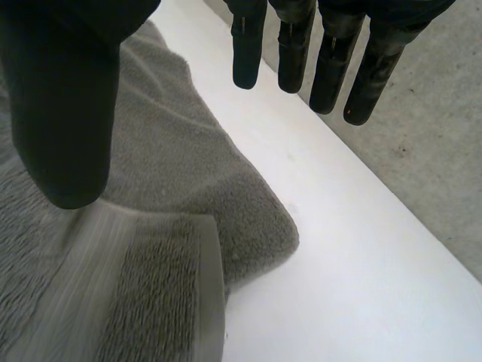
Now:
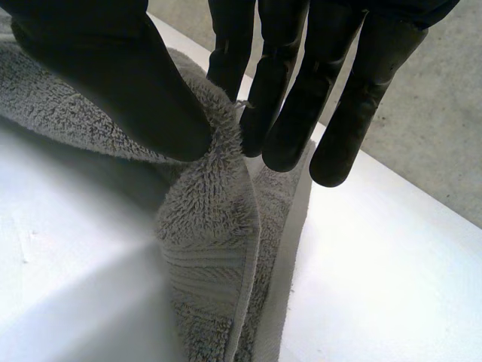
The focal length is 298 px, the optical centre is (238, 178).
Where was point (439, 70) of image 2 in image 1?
[470, 115]
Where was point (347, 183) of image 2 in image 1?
[346, 214]
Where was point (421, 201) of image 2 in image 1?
[419, 240]
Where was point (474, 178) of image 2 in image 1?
[480, 228]
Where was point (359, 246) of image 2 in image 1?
[334, 282]
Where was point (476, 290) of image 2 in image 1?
[439, 340]
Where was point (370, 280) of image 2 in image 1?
[333, 317]
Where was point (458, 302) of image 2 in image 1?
[414, 349]
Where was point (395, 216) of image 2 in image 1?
[384, 253]
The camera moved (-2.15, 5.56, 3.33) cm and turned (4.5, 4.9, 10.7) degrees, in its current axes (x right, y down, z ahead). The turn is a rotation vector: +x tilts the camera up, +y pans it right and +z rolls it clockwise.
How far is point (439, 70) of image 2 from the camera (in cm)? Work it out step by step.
Same point in image 1: (470, 115)
Lens distortion: small
With the camera's turn undone = (470, 115) rotated by (-4.5, -4.9, -10.7) degrees = (416, 105)
Parallax in y = 105 − 70 = 35 px
Pixels from centre = 105 − 178 = -73 px
Depth = (focal length × move down − pixels from centre × move ahead) / parallax = (298 × 5.56 − (-73) × 3.33) / 35 = (1656.88 − (-243.09)) / 35 = 1899.97 / 35 = 54.3 cm
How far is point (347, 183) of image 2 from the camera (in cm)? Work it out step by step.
Same point in image 1: (346, 214)
Lens distortion: small
With the camera's turn undone = (346, 214) rotated by (-4.5, -4.9, -10.7) degrees = (326, 218)
Parallax in y = 218 − 183 = 35 px
Pixels from centre = 218 − 178 = 40 px
Depth = (focal length × move down − pixels from centre × move ahead) / parallax = (298 × 5.56 − 40 × 3.33) / 35 = (1656.88 − 133.2) / 35 = 1523.68 / 35 = 43.5 cm
